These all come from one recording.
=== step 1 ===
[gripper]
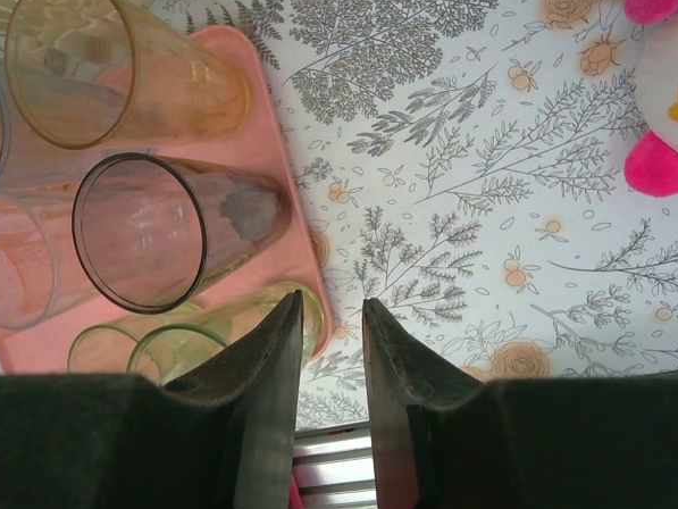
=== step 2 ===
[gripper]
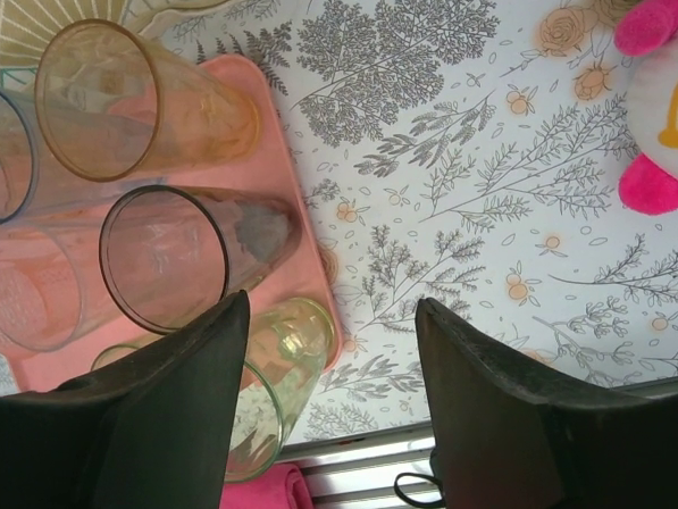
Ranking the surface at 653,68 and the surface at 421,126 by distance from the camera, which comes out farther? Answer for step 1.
The surface at 421,126.

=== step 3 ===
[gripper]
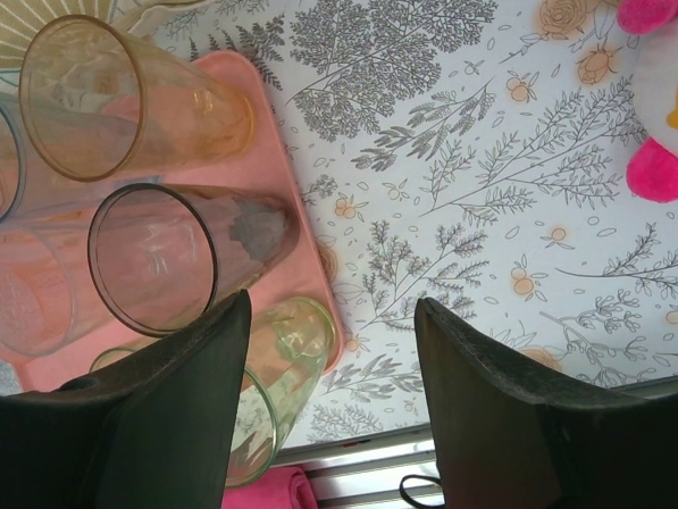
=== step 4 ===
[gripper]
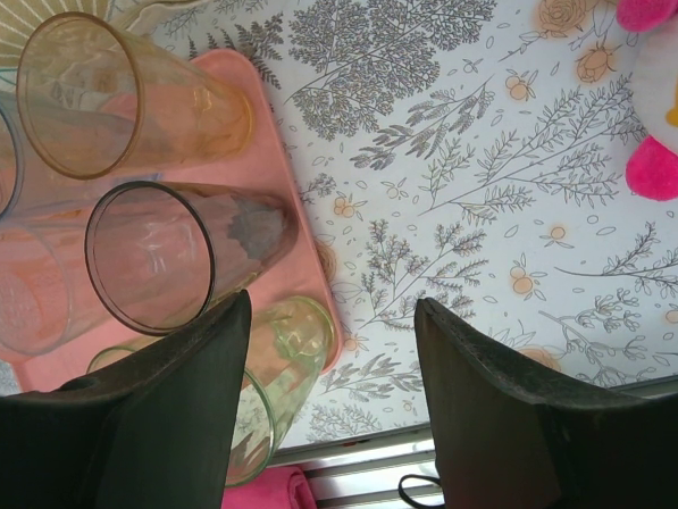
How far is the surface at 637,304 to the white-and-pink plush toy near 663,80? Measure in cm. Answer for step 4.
About 14.5 centimetres.

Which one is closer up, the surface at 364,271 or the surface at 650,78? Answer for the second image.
The surface at 650,78.

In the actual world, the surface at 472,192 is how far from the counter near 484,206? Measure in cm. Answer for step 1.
About 1.2 centimetres.

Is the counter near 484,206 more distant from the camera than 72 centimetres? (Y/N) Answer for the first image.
N.

